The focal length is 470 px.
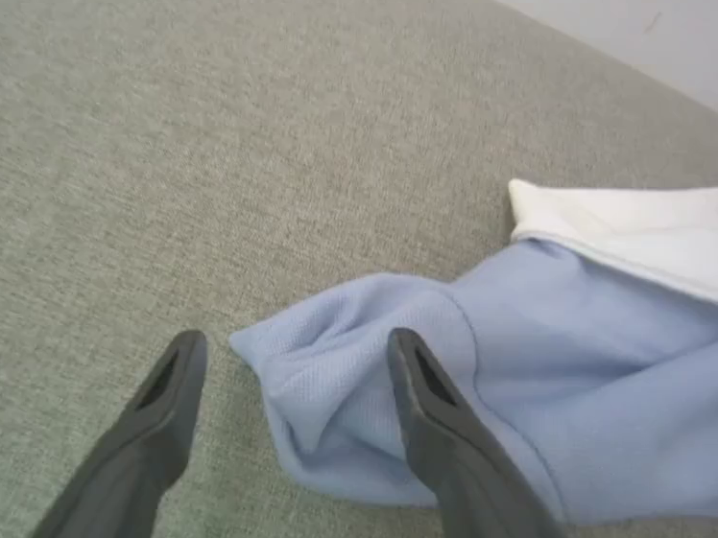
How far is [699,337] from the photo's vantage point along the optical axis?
14.0 centimetres

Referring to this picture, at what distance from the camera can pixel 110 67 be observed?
18.3 cm

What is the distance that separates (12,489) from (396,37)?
0.255 metres

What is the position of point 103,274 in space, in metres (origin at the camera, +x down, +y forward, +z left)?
(0.002, 0.140, 0.080)

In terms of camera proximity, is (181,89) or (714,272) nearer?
(714,272)

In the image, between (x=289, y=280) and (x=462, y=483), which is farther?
(x=289, y=280)

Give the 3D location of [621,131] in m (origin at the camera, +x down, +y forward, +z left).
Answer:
(-0.076, 0.273, -0.144)

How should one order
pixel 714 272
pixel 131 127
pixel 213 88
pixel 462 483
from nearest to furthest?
1. pixel 462 483
2. pixel 714 272
3. pixel 131 127
4. pixel 213 88

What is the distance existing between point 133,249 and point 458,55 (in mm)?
205

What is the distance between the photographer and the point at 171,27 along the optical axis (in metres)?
0.206

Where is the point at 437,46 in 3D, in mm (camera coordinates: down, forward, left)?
(-122, 264, -42)

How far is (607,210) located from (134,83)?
0.200 metres

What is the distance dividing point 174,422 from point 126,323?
2.85 inches

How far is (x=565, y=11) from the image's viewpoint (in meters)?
0.480

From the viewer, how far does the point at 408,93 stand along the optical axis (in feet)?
0.745

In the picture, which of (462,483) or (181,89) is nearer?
(462,483)

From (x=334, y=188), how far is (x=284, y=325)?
0.234 ft

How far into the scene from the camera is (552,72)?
290 millimetres

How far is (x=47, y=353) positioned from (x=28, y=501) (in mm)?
39

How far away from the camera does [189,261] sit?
0.150 metres

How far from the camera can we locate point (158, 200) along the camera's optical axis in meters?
0.157

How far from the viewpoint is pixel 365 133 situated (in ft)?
0.660

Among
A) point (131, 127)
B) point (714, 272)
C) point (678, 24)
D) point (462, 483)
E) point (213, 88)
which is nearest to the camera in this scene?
point (462, 483)
